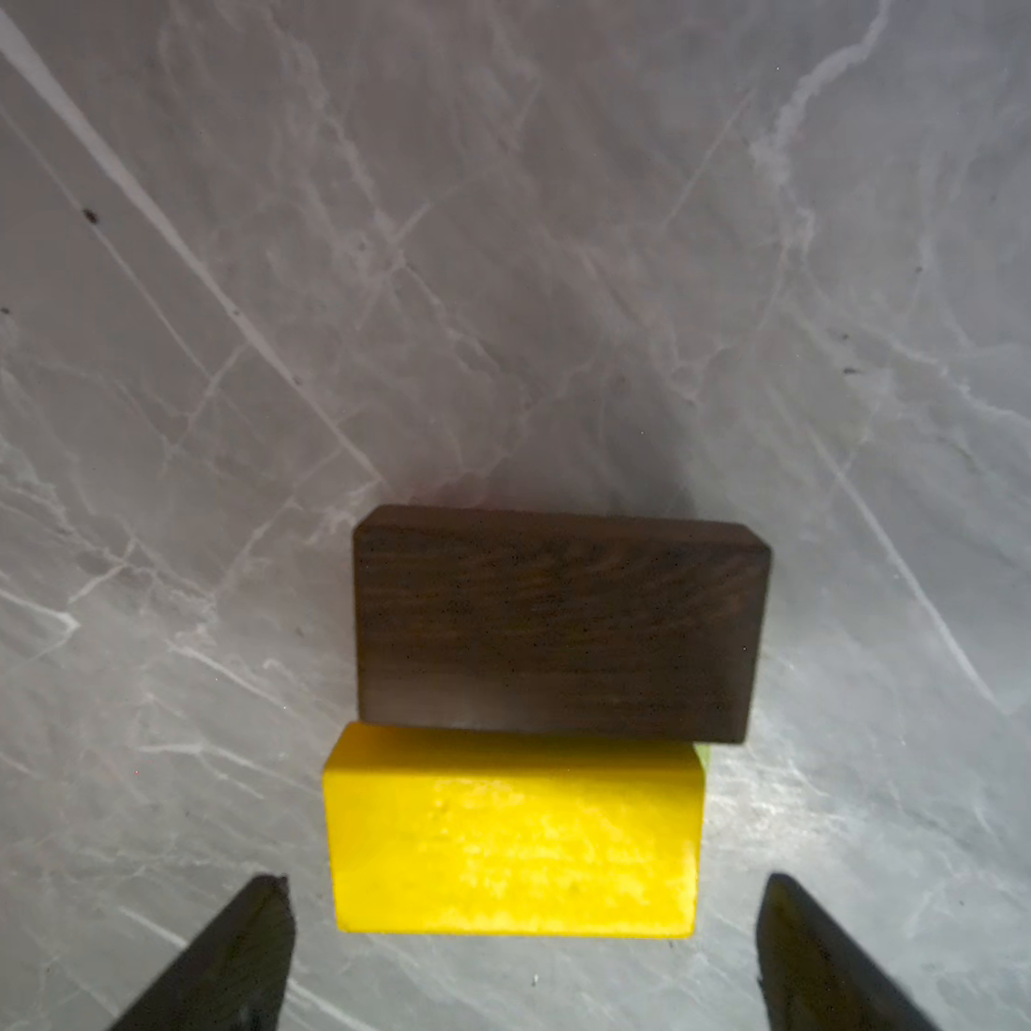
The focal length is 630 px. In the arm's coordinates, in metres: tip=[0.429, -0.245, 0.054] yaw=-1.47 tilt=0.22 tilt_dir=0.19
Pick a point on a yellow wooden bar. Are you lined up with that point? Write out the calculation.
Yellow wooden bar: pixel (513, 844)
Spot straight below the gripper: (518, 873)
Error right in the image ≈ 0.000 m
Error up in the image ≈ 0.005 m
Image right, in the arm's axes = (cos(yaw), sin(yaw)) = (cos(-1.47), sin(-1.47)) = (0.101, -0.995)
Image up, in the arm's axes = (-sin(yaw), cos(yaw)) = (0.995, 0.101)
Move = error right × image right + error up × image up = 0.000 × (0.101, -0.995) + 0.005 × (0.995, 0.101) = (0.005, 0.001) m
New position = tip + move = (0.429, -0.245) + (0.005, 0.001) = (0.434, -0.244) m
Length of the move = √(0.005² + 0.001²) = 0.005 m
Lined up (within 0.02 m)? 0.005 < 0.02, so yes
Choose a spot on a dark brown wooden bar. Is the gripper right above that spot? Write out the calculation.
Dark brown wooden bar: pixel (557, 624)
Spot straight below the gripper: (518, 873)
Error right in the image ≈ 0.006 m
Error up in the image ≈ 0.041 m
Image right, in the arm's axes = (cos(yaw), sin(yaw)) = (cos(-1.47), sin(-1.47)) = (0.101, -0.995)
Image up, in the arm's axes = (-sin(yaw), cos(yaw)) = (0.995, 0.101)
Move = error right × image right + error up × image up = 0.006 × (0.101, -0.995) + 0.041 × (0.995, 0.101) = (0.041, -0.002) m
New position = tip + move = (0.429, -0.245) + (0.041, -0.002) = (0.470, -0.247) m
Length of the move = √(0.041² + (-0.002)²) = 0.041 m
Lined up (within 0.02 m)? 0.041 ≥ 0.02, so no
